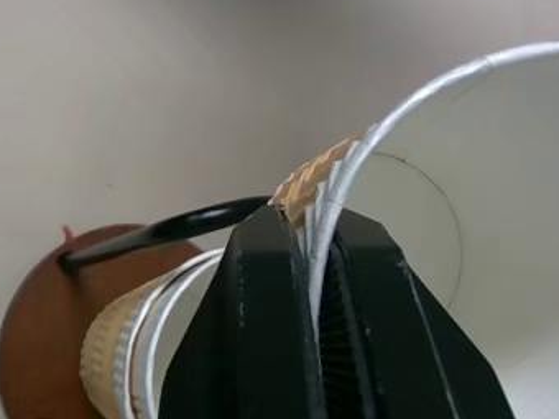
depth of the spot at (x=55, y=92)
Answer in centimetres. roughly 27.7 centimetres
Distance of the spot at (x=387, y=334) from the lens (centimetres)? roughly 6.8 centimetres
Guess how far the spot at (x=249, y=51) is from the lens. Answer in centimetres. roughly 33.6 centimetres
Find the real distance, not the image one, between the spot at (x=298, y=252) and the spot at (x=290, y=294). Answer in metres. roughly 0.008 metres
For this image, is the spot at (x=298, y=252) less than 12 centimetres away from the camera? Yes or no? yes
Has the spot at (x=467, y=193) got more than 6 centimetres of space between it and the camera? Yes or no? yes
